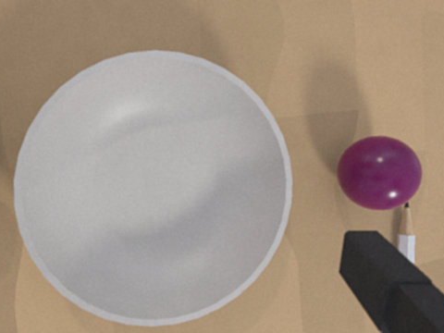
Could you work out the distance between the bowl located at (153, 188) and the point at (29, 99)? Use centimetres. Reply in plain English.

7.3 cm or so.

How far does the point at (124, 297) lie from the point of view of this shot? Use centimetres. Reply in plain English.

Maybe 14.7 cm.

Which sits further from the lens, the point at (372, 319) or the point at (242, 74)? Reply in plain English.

The point at (242, 74) is the farther one.

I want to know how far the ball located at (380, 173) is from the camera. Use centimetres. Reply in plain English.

Estimated at 16.2 cm.

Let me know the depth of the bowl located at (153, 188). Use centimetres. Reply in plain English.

Its depth is about 16.4 cm.

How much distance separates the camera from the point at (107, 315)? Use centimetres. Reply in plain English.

Somewhere near 13.7 cm.

